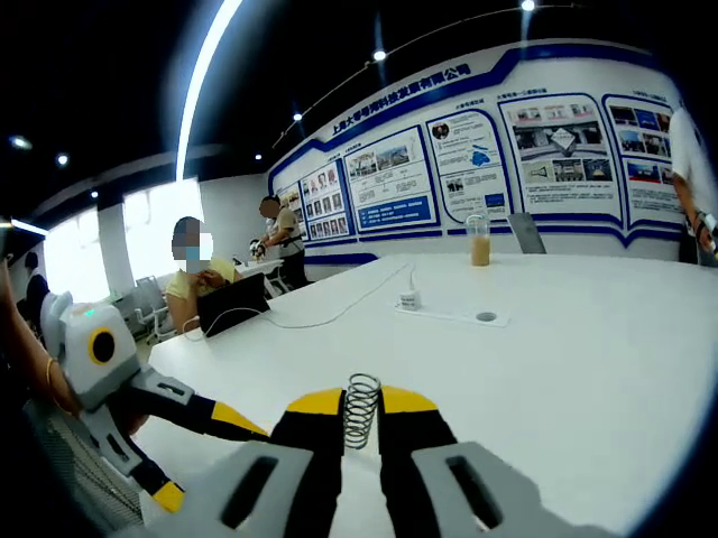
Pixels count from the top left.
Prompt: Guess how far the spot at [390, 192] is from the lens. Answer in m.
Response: about 2.511 m

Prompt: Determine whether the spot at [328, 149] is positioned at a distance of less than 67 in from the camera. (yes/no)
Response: no

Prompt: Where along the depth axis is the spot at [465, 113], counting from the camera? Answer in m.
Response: about 1.613 m

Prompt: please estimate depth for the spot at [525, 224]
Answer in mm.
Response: about 977 mm

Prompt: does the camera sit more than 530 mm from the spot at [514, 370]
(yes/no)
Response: no

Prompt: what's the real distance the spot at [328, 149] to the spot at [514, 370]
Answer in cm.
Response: about 341.2 cm

